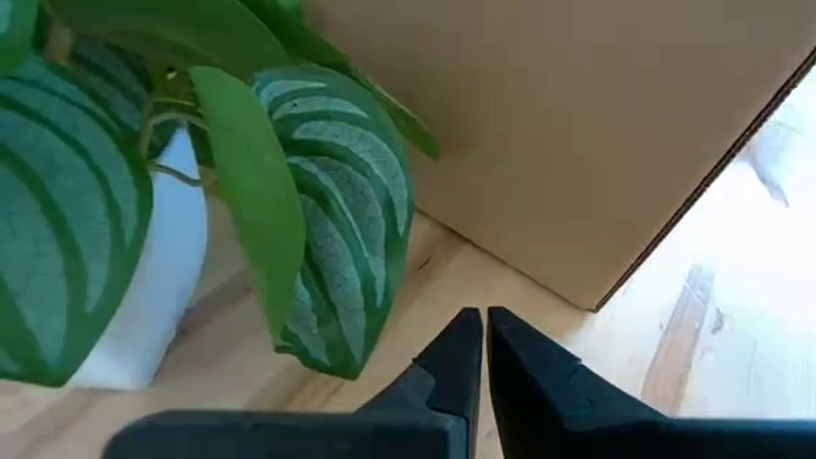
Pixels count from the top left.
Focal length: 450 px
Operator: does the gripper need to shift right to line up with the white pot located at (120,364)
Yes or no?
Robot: No.
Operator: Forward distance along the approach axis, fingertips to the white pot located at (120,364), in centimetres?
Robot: Approximately 1.5 cm.
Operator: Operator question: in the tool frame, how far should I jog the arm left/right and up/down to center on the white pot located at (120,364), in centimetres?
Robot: Left by 10.7 cm and down by 2.2 cm.
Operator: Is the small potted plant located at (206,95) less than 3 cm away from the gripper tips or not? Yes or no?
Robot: No.
